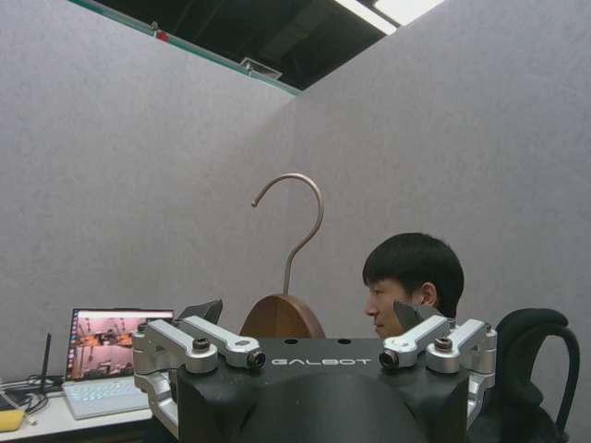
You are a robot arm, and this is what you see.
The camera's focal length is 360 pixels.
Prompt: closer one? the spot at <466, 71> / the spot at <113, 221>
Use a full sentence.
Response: Between the spot at <466, 71> and the spot at <113, 221>, the one closer to the camera is the spot at <466, 71>.

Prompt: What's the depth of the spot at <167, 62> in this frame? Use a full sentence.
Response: The distance from the camera to the spot at <167, 62> is 1.65 meters.

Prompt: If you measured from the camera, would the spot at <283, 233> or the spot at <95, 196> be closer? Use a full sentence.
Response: Out of the spot at <283, 233> and the spot at <95, 196>, closest to the camera is the spot at <95, 196>.

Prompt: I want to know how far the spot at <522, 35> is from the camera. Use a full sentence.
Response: In this image, the depth of the spot at <522, 35> is roughly 1.06 meters.

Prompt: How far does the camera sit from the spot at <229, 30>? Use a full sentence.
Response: From the viewpoint of this photo, the spot at <229, 30> is 4.29 meters away.

